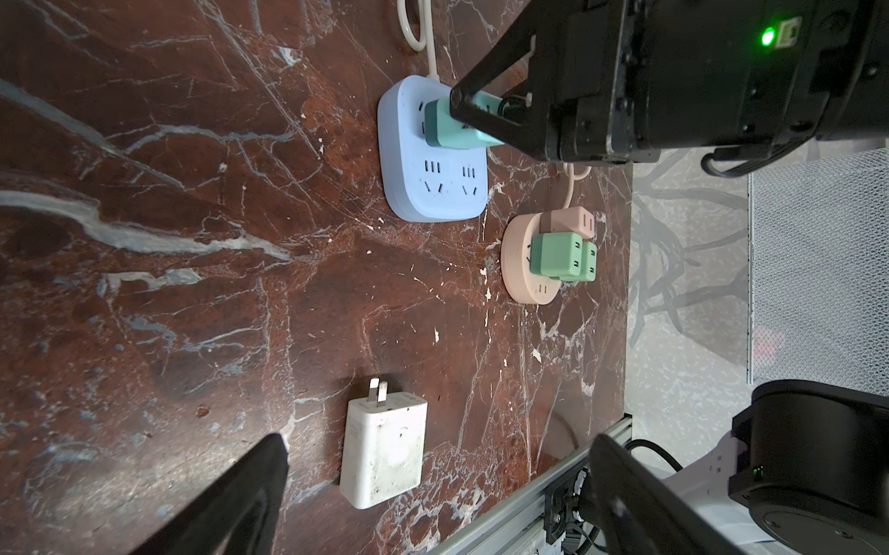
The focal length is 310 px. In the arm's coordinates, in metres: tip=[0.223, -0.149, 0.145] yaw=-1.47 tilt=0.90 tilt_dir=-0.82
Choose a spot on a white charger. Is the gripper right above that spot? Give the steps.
White charger: pixel (385, 451)
Going straight down, the gripper lands at: (278, 370)
Gap right in the picture ~ 0.057 m
Gap up in the picture ~ -0.055 m
Picture right, in the arm's axes = (cos(yaw), sin(yaw)) = (cos(-1.47), sin(-1.47)) = (0.101, -0.995)
Picture up, in the arm's axes = (-sin(yaw), cos(yaw)) = (0.995, 0.101)
Move = gap right * picture right + gap up * picture up = 0.057 * (0.101, -0.995) + (-0.055) * (0.995, 0.101) = (-0.049, -0.062) m
Target = tip + move = (0.223, -0.149) + (-0.049, -0.062) = (0.174, -0.211) m
Length of the move = sqrt((-0.049)**2 + (-0.062)**2) = 0.079 m
Lined up (within 0.02 m)? 0.079 >= 0.02, so no
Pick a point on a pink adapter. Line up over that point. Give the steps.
Pink adapter: pixel (572, 221)
Going straight down, the gripper lands at: (278, 370)
Gap right in the picture ~ 0.262 m
Gap up in the picture ~ 0.112 m
Picture right, in the arm's axes = (cos(yaw), sin(yaw)) = (cos(-1.47), sin(-1.47)) = (0.101, -0.995)
Picture up, in the arm's axes = (-sin(yaw), cos(yaw)) = (0.995, 0.101)
Move = gap right * picture right + gap up * picture up = 0.262 * (0.101, -0.995) + 0.112 * (0.995, 0.101) = (0.138, -0.249) m
Target = tip + move = (0.223, -0.149) + (0.138, -0.249) = (0.361, -0.398) m
Length of the move = sqrt(0.138**2 + (-0.249)**2) = 0.285 m
Lined up before the move (within 0.02 m)? 0.285 >= 0.02, so no
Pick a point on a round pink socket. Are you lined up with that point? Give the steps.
Round pink socket: pixel (529, 279)
Going straight down, the gripper lands at: (278, 370)
Gap right in the picture ~ 0.244 m
Gap up in the picture ~ 0.056 m
Picture right, in the arm's axes = (cos(yaw), sin(yaw)) = (cos(-1.47), sin(-1.47)) = (0.101, -0.995)
Picture up, in the arm's axes = (-sin(yaw), cos(yaw)) = (0.995, 0.101)
Move = gap right * picture right + gap up * picture up = 0.244 * (0.101, -0.995) + 0.056 * (0.995, 0.101) = (0.080, -0.237) m
Target = tip + move = (0.223, -0.149) + (0.080, -0.237) = (0.303, -0.386) m
Length of the move = sqrt(0.080**2 + (-0.237)**2) = 0.250 m
Lined up (within 0.02 m)? 0.250 >= 0.02, so no
